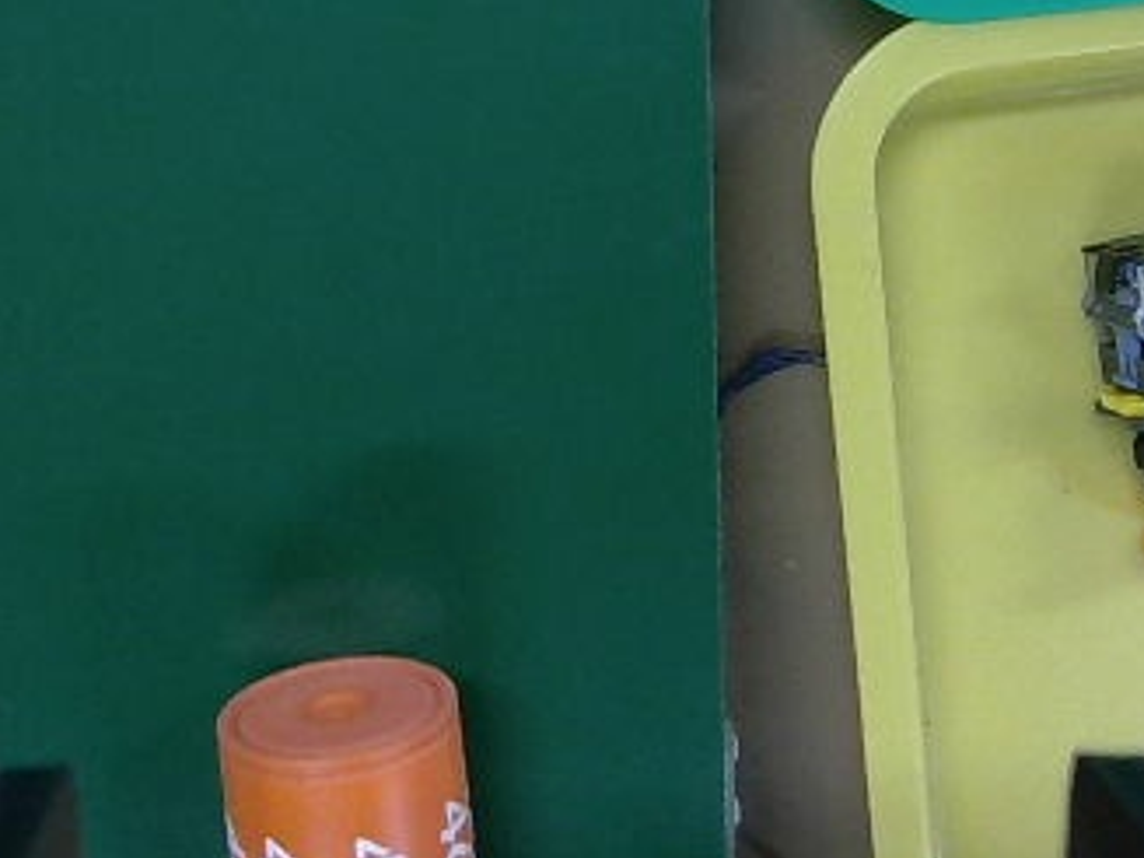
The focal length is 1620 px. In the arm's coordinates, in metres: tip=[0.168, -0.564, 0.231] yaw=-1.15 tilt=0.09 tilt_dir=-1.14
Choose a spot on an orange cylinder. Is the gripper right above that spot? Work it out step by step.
Orange cylinder: pixel (341, 754)
Going straight down, the gripper lands at: (440, 438)
Gap right in the image ≈ -0.021 m
Gap up in the image ≈ -0.045 m
Image right, in the arm's axes = (cos(yaw), sin(yaw)) = (cos(-1.15), sin(-1.15)) = (0.408, -0.913)
Image up, in the arm's axes = (-sin(yaw), cos(yaw)) = (0.913, 0.408)
Move = gap right * image right + gap up * image up = -0.021 * (0.408, -0.913) + (-0.045) * (0.913, 0.408) = (-0.050, 0.001) m
Goal = tip + move = (0.168, -0.564) + (-0.050, 0.001) = (0.118, -0.563) m
Length of the move = sqrt((-0.050)^2 + 0.001^2) = 0.050 m
Lined up (within 0.02 m)? 0.050 >= 0.02, so no
